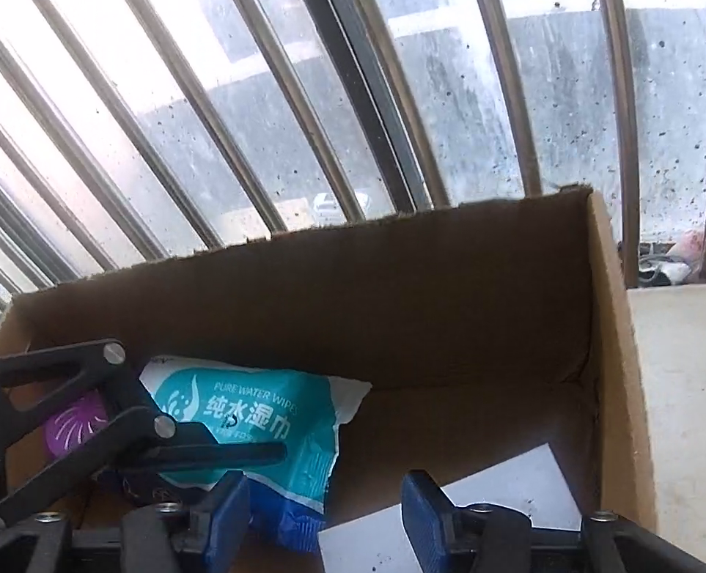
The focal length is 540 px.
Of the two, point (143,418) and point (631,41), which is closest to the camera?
point (143,418)
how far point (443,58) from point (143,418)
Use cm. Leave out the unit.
57.8
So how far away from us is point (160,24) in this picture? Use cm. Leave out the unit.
61.2
